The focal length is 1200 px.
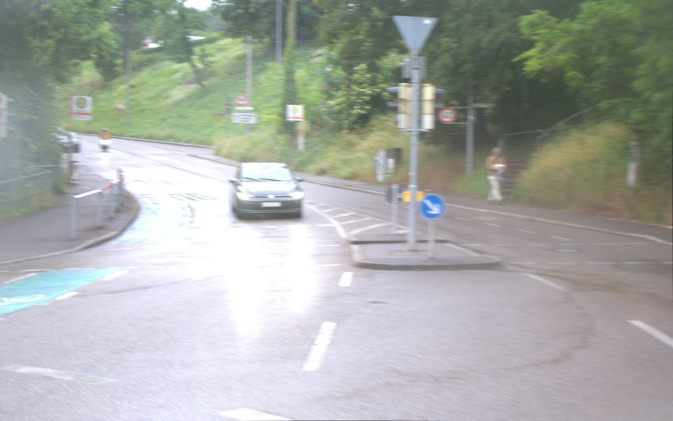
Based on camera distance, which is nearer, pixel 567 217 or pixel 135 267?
pixel 135 267

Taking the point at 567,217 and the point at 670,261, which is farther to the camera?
the point at 567,217

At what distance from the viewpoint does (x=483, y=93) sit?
4644 cm

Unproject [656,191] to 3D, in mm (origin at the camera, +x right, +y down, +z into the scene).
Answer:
(8373, -388, 31233)

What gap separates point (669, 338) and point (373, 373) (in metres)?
3.42

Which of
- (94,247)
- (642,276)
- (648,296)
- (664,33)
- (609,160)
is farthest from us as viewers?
(609,160)

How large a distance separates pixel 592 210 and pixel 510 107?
1315 cm

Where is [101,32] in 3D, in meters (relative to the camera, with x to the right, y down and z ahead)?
(-7.38, -5.47, 38.16)

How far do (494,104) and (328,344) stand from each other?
35911 millimetres

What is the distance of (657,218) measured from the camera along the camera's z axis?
99.2 feet

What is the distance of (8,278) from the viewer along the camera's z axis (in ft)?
60.0

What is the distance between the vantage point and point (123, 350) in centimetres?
1081

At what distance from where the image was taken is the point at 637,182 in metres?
32.3

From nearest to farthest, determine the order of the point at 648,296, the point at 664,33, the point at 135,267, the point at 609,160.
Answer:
the point at 648,296
the point at 135,267
the point at 664,33
the point at 609,160

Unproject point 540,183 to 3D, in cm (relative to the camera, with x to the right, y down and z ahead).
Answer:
(630, -68, 3673)

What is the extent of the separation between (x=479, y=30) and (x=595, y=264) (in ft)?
77.1

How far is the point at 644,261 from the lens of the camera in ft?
67.4

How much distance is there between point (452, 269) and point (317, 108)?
5062 cm

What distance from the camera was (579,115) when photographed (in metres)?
45.8

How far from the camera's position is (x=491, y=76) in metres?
43.0

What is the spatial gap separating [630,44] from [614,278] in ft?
50.3

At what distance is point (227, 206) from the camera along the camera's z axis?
112 feet

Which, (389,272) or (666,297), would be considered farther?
(389,272)
